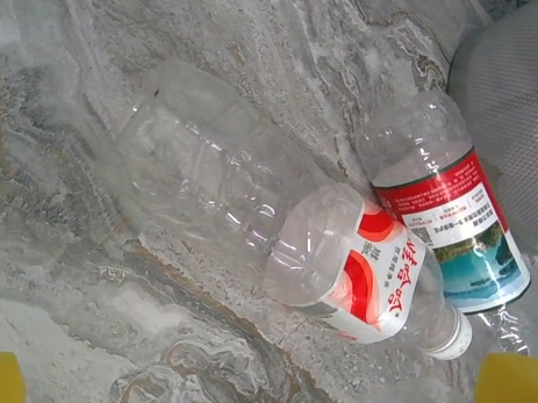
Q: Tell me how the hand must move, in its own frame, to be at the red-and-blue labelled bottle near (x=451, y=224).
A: right 116 mm / down 48 mm / forward 161 mm
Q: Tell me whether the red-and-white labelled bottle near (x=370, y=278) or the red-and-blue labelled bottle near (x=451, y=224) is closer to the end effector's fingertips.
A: red-and-white labelled bottle
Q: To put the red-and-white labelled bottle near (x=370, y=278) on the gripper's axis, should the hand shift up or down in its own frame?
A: down
